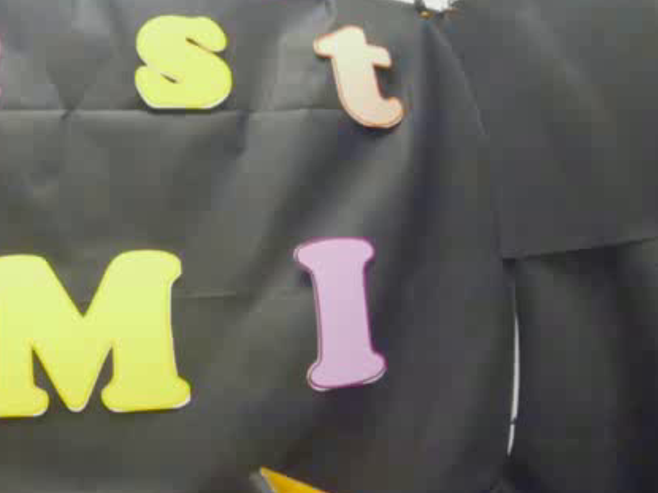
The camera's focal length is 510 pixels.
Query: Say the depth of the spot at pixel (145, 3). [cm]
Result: Around 93.8 cm
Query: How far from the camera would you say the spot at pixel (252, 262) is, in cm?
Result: Around 87.9 cm
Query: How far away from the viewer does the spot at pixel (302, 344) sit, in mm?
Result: Around 865 mm
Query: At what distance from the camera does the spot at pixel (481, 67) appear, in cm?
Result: Around 114.8 cm
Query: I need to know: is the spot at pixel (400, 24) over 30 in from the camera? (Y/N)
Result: Y
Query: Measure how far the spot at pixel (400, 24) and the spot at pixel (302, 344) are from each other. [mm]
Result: Around 939 mm
